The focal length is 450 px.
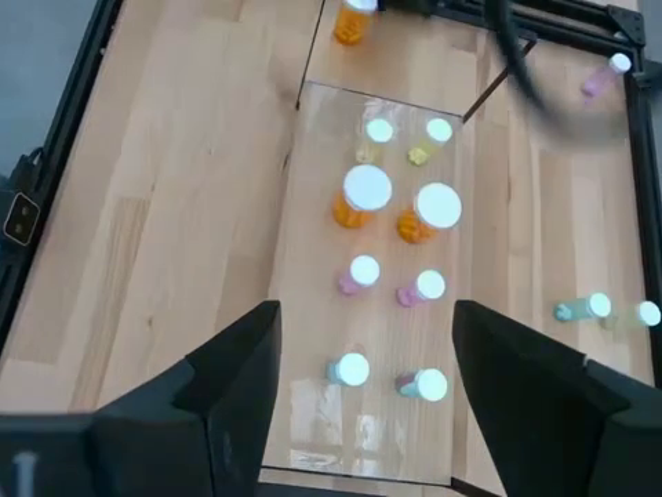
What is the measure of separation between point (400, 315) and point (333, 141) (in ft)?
0.67

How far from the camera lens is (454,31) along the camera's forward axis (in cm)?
64.1

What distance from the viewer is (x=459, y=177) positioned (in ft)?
1.71

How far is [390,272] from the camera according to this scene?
467 millimetres

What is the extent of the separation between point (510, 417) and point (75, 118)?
1.794 ft

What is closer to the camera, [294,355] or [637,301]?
[294,355]

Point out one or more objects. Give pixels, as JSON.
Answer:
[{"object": "glass itself", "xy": [368, 262]}]

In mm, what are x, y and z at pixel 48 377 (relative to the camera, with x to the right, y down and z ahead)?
(-268, 122, 413)

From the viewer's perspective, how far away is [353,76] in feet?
1.91

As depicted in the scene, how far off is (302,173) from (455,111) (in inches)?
9.98

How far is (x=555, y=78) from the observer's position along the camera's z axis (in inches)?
25.77

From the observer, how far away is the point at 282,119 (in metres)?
0.54

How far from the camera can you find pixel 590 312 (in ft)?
1.61

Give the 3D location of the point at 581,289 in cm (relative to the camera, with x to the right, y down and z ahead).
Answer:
(31.1, 5.1, 56.1)

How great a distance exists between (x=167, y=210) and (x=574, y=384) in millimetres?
470

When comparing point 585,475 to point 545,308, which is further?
point 545,308

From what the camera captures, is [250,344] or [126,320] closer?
[250,344]

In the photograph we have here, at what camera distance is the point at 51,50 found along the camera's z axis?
1.35 m
